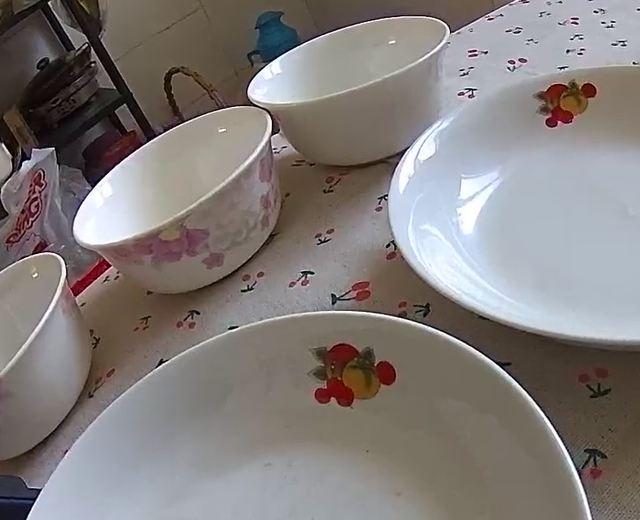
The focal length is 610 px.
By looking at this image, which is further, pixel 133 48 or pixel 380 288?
pixel 133 48

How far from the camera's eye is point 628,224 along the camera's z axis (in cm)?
22.4

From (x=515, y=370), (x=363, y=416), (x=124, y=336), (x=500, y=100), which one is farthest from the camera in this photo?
(x=124, y=336)

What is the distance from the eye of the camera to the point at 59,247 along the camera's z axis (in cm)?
116.3

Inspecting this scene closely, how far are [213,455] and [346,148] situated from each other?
0.176m

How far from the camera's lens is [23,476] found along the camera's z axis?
0.820 ft

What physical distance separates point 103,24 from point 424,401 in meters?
1.399

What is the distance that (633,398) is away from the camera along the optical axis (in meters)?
0.165

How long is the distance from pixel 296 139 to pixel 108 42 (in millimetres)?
1538

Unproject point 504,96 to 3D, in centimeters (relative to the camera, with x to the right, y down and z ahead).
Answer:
(8.4, -8.1, 27.5)

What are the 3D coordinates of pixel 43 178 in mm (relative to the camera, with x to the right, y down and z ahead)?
(-544, -184, 1115)

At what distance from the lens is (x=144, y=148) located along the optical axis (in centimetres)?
33.7

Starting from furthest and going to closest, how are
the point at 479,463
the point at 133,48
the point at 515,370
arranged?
1. the point at 133,48
2. the point at 515,370
3. the point at 479,463

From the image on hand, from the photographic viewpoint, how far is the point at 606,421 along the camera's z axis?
0.163 meters

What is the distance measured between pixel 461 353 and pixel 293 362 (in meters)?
0.056

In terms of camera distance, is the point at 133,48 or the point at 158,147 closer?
the point at 158,147

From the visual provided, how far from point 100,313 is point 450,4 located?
4.414 feet

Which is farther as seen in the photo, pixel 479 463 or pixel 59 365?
pixel 59 365

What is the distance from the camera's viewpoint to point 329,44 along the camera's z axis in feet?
1.174

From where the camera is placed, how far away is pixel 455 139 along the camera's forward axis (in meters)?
0.264

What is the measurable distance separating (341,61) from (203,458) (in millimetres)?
254

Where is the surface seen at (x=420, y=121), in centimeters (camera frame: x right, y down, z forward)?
(4.9, -7.3, 30.6)

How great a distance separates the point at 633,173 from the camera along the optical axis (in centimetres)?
24.7
